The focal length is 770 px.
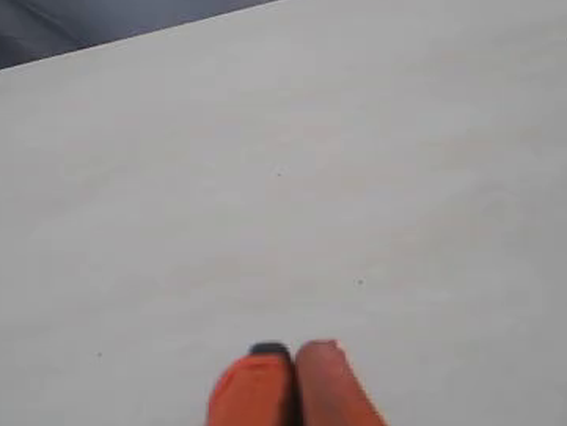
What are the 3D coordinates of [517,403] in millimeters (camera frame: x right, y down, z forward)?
(91, 74, 303)

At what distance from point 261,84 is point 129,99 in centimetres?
10.2

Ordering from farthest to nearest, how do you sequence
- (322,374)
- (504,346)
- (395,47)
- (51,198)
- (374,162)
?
(395,47), (51,198), (374,162), (504,346), (322,374)

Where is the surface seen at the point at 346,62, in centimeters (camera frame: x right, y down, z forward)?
(4.6, -10.9, 55.6)

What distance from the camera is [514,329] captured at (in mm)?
331

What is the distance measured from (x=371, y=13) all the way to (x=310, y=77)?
4.16 inches

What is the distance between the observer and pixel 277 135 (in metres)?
0.49

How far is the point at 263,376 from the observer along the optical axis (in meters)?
0.10

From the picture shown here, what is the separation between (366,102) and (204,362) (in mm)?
225

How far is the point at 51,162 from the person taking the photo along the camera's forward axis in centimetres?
52.5

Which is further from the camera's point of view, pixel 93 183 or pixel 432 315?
pixel 93 183

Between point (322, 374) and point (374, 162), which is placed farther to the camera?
point (374, 162)

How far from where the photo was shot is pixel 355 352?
0.34 m

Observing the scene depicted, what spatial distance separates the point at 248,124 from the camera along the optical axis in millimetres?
512

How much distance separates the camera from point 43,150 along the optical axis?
21.31 inches

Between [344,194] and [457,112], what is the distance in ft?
0.33

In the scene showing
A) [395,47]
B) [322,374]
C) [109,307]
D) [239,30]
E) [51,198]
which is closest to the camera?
[322,374]

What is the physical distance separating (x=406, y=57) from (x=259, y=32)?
141mm

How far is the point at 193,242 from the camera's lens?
0.42 m

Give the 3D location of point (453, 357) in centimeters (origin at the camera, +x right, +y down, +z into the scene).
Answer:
(7.1, 6.0, 32.6)

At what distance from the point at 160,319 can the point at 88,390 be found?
0.05m

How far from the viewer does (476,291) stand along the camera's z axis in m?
0.35

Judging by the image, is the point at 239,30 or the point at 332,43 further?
the point at 239,30
